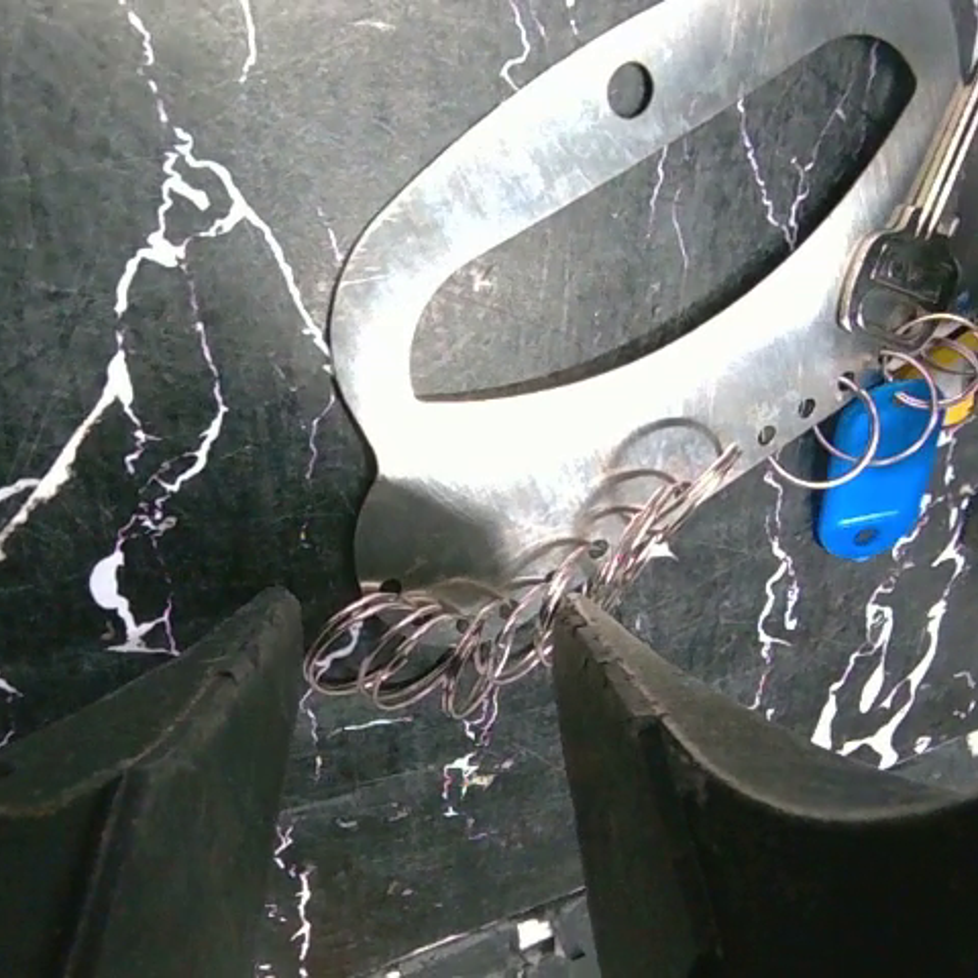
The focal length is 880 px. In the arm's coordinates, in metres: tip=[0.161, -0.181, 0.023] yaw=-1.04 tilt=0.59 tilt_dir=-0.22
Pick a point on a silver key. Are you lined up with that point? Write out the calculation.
Silver key: pixel (905, 274)
Spot straight below the gripper: (401, 576)
Gap right in the picture: about 0.106 m
Gap up in the picture: about 0.046 m
Picture right, in the arm's axes = (cos(yaw), sin(yaw)) = (cos(-1.04), sin(-1.04)) = (0.506, -0.862)
Picture up, in the arm's axes = (-sin(yaw), cos(yaw)) = (0.862, 0.506)
Move = gap right * picture right + gap up * picture up = 0.106 * (0.506, -0.862) + 0.046 * (0.862, 0.506) = (0.093, -0.068) m
New position = tip + move = (0.161, -0.181) + (0.093, -0.068) = (0.254, -0.249) m
Distance to move = sqrt(0.093^2 + (-0.068)^2) = 0.115 m
Lined up (within 0.02 m)? 0.115 >= 0.02, so no
